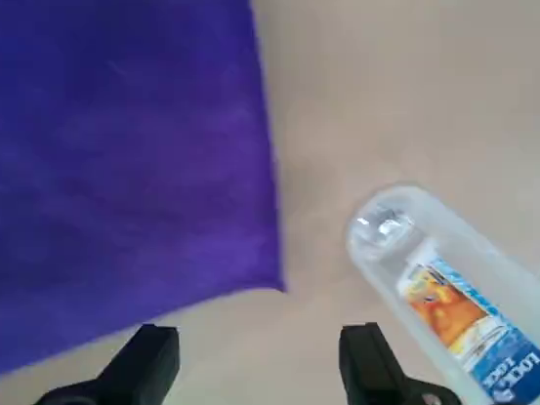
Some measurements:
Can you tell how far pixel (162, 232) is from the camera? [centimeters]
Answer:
approximately 25.7 cm
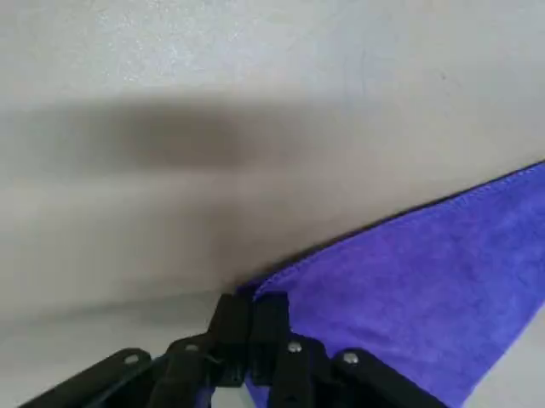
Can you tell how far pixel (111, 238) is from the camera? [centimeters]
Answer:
approximately 15.3 cm
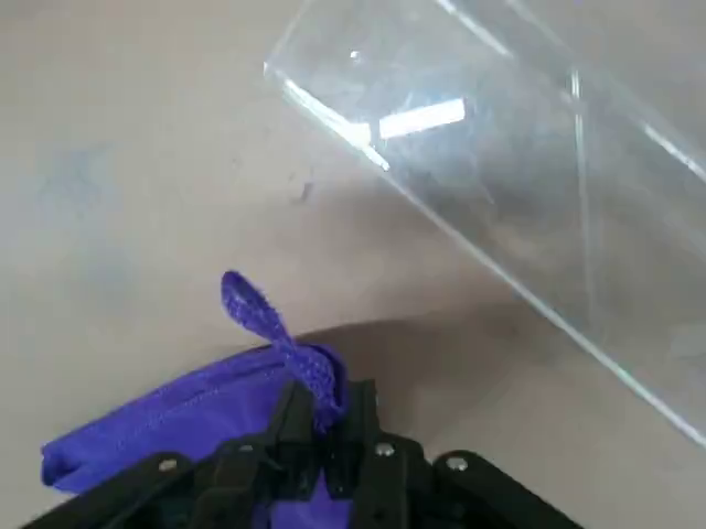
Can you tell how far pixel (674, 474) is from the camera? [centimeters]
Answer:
approximately 21.7 cm
